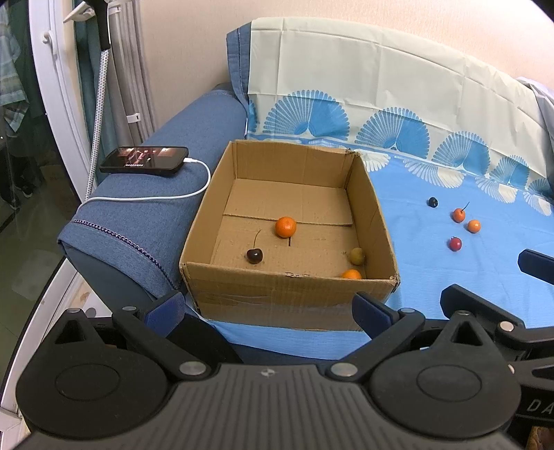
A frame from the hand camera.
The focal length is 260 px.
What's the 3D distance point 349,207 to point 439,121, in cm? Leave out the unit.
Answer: 51.7
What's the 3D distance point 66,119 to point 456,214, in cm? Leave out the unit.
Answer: 137.4
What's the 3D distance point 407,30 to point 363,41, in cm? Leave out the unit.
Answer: 24.9
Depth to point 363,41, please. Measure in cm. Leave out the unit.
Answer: 57.4
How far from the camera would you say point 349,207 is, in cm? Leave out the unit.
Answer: 53.2
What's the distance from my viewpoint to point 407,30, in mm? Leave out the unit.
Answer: 598
